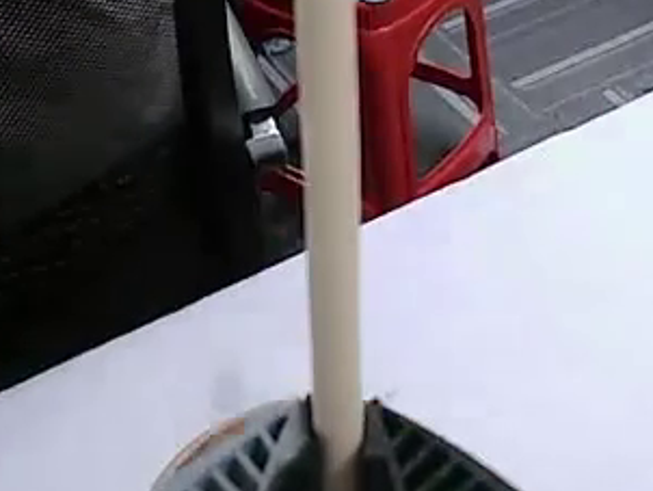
What is the distance between the camera and the red stool at (394, 50)? Roughly is fine. approximately 114 centimeters
What is the distance between the camera and the spot at pixel (556, 208)? Roughly is fine. approximately 50 centimeters
What is the distance between the camera and the spot at pixel (584, 310)? Roughly is fine. approximately 47 centimeters
What is the distance between the camera and the spot at pixel (487, 154)? Roughly is fine. approximately 143 centimeters
